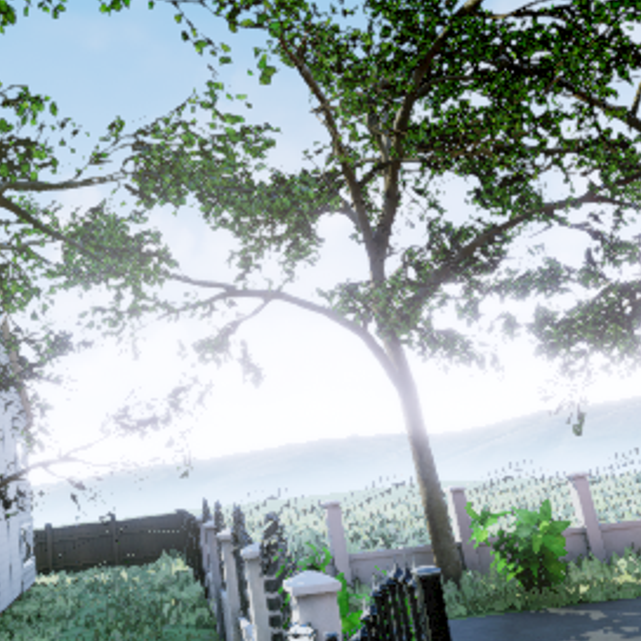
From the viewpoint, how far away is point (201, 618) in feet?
59.0

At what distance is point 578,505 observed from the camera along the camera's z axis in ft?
71.5

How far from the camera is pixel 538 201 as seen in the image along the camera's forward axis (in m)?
18.6

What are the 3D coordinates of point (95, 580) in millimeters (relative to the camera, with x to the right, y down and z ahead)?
(-8085, 9133, 25891)

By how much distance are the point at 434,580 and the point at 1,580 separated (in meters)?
20.2

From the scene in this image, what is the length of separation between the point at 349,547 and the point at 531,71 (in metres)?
15.2

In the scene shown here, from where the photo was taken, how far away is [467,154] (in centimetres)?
1872

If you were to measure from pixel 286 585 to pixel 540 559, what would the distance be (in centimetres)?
1301

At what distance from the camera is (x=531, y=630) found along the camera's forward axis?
16.0 m

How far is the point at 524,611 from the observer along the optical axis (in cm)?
1783

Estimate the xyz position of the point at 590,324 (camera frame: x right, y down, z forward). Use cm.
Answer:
(690, 1, 2240)

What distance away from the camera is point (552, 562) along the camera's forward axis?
1780 centimetres

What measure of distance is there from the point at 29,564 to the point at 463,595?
594 inches

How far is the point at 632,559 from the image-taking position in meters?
20.9

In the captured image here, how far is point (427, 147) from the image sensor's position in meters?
19.7

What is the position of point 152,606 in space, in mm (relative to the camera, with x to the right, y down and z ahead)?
(-4644, 7583, 19920)

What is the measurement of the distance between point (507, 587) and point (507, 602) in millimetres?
773
